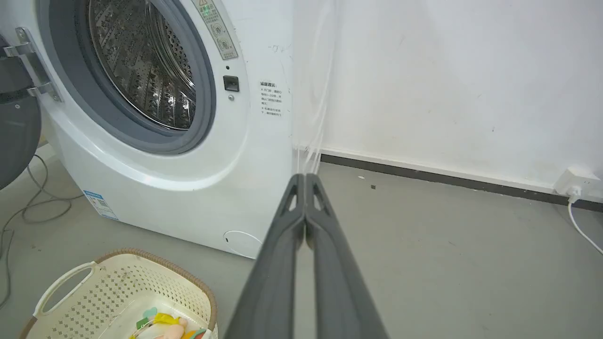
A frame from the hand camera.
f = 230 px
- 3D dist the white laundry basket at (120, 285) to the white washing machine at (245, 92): 52.1cm
